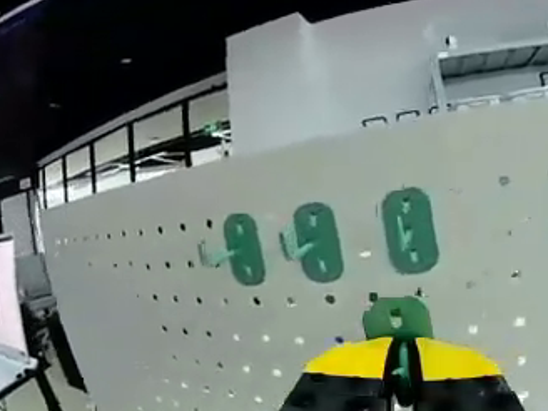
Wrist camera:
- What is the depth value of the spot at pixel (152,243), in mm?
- It's 266 mm away.
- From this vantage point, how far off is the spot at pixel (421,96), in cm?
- It's about 238.1 cm away.
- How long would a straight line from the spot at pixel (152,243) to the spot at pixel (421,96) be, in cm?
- Just about 256.5 cm.
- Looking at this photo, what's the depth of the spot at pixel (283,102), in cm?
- Roughly 278.7 cm from the viewpoint.
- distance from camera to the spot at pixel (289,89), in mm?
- It's roughly 2762 mm from the lens.
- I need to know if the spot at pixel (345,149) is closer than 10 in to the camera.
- Yes
